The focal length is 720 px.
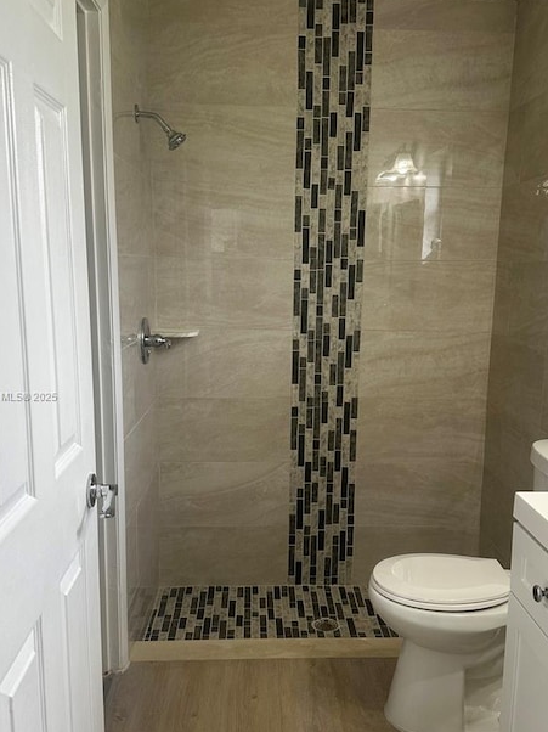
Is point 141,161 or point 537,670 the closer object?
point 537,670

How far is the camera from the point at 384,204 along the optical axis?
9.81 ft

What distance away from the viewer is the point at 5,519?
967 millimetres

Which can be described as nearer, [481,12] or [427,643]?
[427,643]

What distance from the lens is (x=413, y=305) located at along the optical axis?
3058 millimetres

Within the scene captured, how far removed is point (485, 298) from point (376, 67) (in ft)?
3.42

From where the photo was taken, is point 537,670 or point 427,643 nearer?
point 537,670

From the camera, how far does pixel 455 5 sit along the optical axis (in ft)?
9.48

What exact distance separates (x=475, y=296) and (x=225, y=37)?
1.46 meters

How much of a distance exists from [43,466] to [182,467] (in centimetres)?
203

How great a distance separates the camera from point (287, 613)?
2.96 meters

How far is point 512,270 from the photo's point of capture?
2.85 meters

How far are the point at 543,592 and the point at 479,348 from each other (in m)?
1.79

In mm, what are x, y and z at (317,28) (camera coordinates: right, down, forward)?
(173, -1325, 2882)

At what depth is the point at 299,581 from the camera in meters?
3.22

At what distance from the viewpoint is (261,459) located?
3.14 meters

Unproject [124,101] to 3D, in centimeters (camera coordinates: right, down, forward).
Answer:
(-48, -86, 238)

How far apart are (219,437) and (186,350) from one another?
1.32 ft

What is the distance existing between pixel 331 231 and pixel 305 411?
0.77 m

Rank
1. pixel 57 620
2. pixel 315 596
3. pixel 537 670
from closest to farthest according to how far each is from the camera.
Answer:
pixel 57 620
pixel 537 670
pixel 315 596

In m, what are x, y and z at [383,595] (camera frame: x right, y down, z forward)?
(0.33, 0.69, 2.12)

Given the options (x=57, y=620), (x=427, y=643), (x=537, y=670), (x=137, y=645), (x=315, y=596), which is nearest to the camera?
(x=57, y=620)

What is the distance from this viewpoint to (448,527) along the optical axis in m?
3.20
